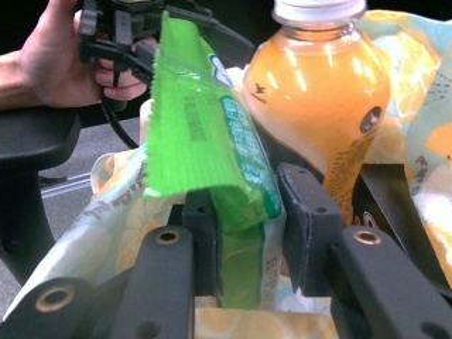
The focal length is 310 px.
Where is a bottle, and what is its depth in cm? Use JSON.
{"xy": [315, 89], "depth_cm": 10.8}
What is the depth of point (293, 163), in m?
0.13
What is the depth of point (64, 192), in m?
1.34
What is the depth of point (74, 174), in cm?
141.3
